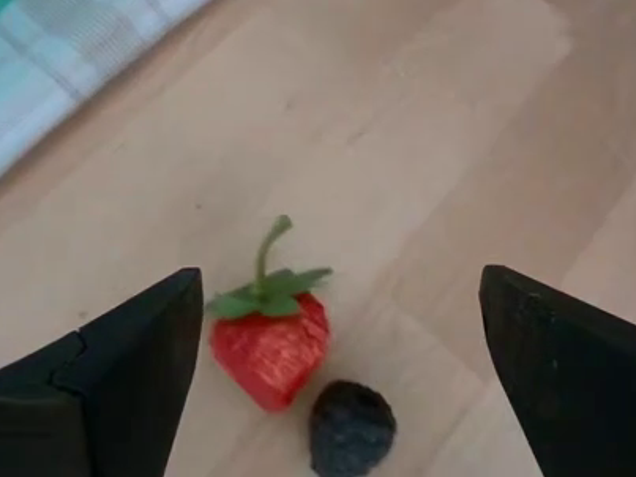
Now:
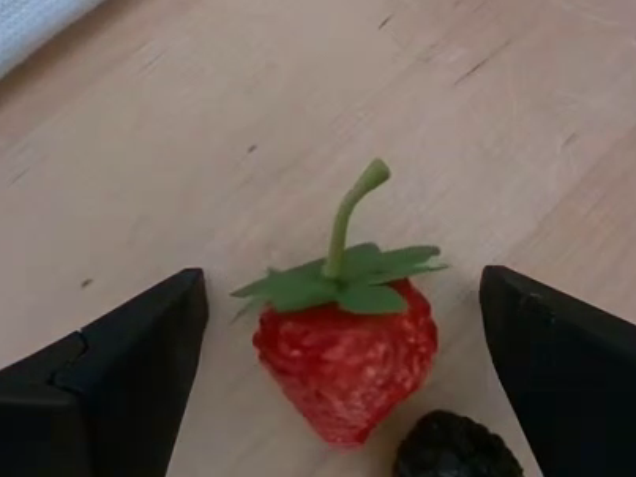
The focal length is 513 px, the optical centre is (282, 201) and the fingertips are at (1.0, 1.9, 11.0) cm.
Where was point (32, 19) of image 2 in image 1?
[31, 126]
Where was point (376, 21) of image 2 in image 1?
[283, 104]
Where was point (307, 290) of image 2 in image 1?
[240, 305]
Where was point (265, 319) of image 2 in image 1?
[216, 326]
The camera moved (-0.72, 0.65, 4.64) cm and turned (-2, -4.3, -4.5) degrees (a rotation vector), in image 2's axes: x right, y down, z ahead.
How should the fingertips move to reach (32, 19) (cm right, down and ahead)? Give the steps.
Match in image 1: (31, 126)
Lens distortion: small
With the camera's turn undone = (31, 126) rotated by (2, 4.3, 4.5) degrees = (83, 93)
Disparity in y = 93 - 19 = 74 px
Pixels from centre = 93 - 201 = -108 px
Depth = (focal length * move down - pixels from centre * move ahead) / disparity = (513 * 0.65 - (-108) * 4.64) / 74 = (333.45 - (-501.12)) / 74 = 834.57 / 74 = 11.3 cm
Right of the camera = (x - centre x) * depth / focal length = (32 - 282) * 11.3 / 513 = -5.5 cm
Down from the camera = (y - centre y) * depth / focal length = (19 - 201) * 11.3 / 513 = -4.0 cm
From the fingertips = (right, down, depth) - fingertips = (-5.5, -4.0, 11.3) - (1.0, 1.9, 11.0) = (-6.5, -5.9, 0.3) cm
If I closed now, would that point be between the fingertips? no
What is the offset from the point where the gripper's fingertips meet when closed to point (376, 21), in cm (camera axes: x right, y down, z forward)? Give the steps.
Match in image 1: (283, 104)
Lens distortion: small
With the camera's turn undone = (283, 104) rotated by (2, 4.3, 4.5) degrees = (330, 87)
Disparity in y = 87 - 21 = 66 px
Pixels from centre = 87 - 201 = -114 px
Depth = (focal length * move down - pixels from centre * move ahead) / disparity = (513 * 0.65 - (-114) * 4.64) / 66 = (333.45 - (-528.96)) / 66 = 862.41 / 66 = 13.1 cm
Right of the camera = (x - centre x) * depth / focal length = (376 - 282) * 13.1 / 513 = 2.4 cm
Down from the camera = (y - centre y) * depth / focal length = (21 - 201) * 13.1 / 513 = -4.6 cm
From the fingertips = (right, down, depth) - fingertips = (2.4, -4.6, 13.1) - (1.0, 1.9, 11.0) = (1.4, -6.5, 2.1) cm
If I closed now, would that point be between the fingertips? no
